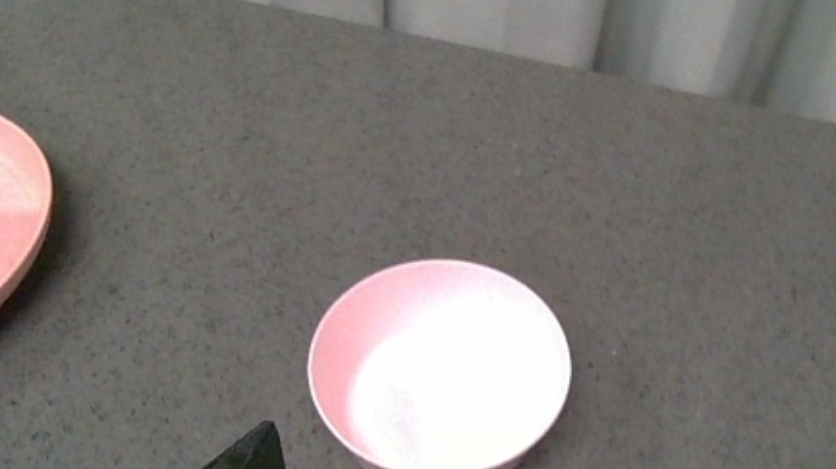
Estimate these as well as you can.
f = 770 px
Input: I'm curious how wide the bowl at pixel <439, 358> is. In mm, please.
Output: 117 millimetres.
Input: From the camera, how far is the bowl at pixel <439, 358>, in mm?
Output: 410 millimetres.
